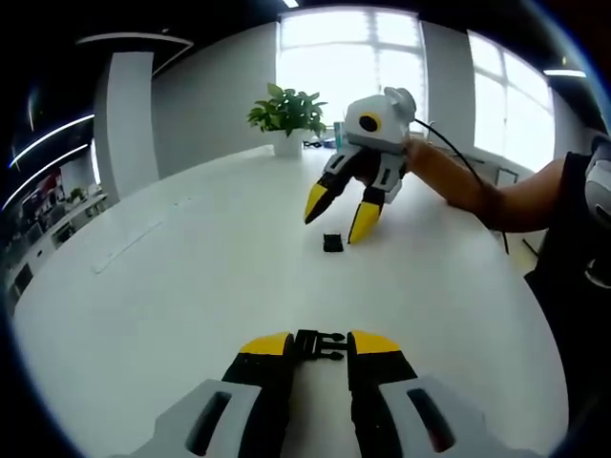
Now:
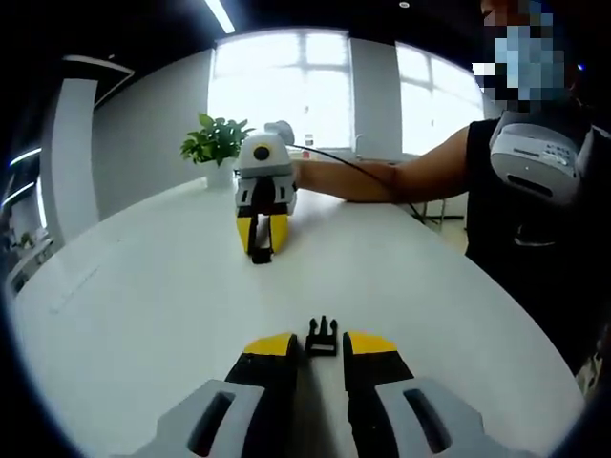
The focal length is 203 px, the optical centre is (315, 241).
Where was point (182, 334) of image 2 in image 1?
[231, 318]
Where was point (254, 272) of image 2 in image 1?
[320, 260]
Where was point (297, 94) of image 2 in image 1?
[369, 73]
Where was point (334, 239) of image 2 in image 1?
[406, 235]
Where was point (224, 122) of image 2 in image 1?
[294, 93]
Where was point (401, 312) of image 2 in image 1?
[460, 336]
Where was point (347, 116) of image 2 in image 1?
[421, 101]
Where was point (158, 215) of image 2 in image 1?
[221, 180]
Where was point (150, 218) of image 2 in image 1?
[211, 183]
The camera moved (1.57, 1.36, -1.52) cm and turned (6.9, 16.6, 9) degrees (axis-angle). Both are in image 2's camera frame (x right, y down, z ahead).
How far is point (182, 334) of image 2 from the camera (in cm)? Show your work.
Match in image 1: (231, 318)
Lens distortion: too large to triangulate
Estimated depth ≈ 12.5 cm
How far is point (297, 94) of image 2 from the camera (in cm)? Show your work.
Match in image 1: (369, 73)
Lens distortion: too large to triangulate
Estimated depth ≈ 193.9 cm
